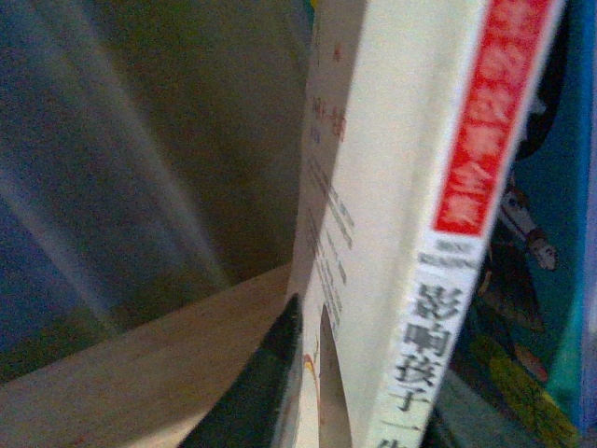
Q: quick check: the teal-edged book or point (x=204, y=322) closer to cam?
A: The teal-edged book
Q: Please give distance of point (x=32, y=34) from point (x=373, y=370).
A: 15.7 in
Q: Does the photo show a white paperback book? Write 1 for yes and 0 for no.
A: 1
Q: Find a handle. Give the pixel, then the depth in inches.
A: No handle visible
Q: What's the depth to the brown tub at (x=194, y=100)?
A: Brown tub not visible
Q: How far apart are point (x=90, y=113) and point (x=26, y=94) in real space, point to point?
A: 2.1 in
